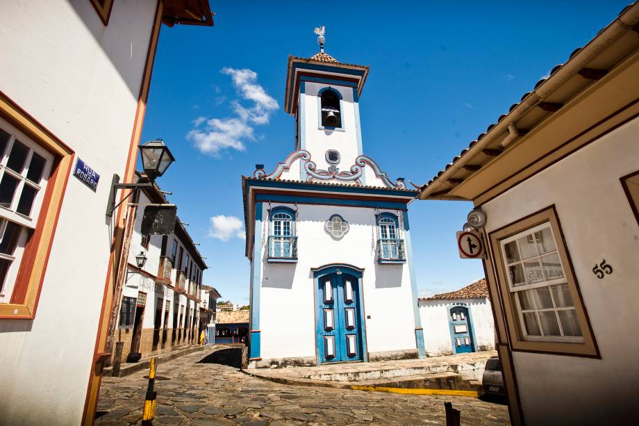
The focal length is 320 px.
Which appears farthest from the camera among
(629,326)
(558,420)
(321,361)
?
(321,361)

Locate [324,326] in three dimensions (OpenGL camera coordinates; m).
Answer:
(0.19, -4.12, -11.52)

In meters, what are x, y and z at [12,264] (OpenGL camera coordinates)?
(-2.77, -0.46, -2.85)

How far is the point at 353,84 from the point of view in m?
15.9

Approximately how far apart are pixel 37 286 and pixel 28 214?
0.69 metres

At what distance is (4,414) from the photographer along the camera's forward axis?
103 inches

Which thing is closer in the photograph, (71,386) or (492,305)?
(71,386)

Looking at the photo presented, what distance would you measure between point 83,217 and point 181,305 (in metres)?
19.4

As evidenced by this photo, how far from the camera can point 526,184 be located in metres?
4.45

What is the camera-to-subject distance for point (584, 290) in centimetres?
365

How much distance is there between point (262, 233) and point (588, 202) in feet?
32.0

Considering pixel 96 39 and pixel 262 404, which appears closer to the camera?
pixel 96 39

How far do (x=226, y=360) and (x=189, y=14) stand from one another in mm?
13257

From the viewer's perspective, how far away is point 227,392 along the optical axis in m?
7.11

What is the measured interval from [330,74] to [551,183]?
1337 cm

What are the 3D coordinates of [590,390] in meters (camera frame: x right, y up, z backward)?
(3.02, -1.98, -3.52)

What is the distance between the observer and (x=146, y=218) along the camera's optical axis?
14.8 ft

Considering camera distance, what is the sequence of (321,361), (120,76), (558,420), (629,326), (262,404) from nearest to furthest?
(629,326) → (558,420) → (120,76) → (262,404) → (321,361)

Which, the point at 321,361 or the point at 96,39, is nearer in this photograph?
the point at 96,39

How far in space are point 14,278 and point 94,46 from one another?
9.38 feet

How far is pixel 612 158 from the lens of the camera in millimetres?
3391

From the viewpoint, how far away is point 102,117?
163 inches

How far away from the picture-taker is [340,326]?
11672 millimetres
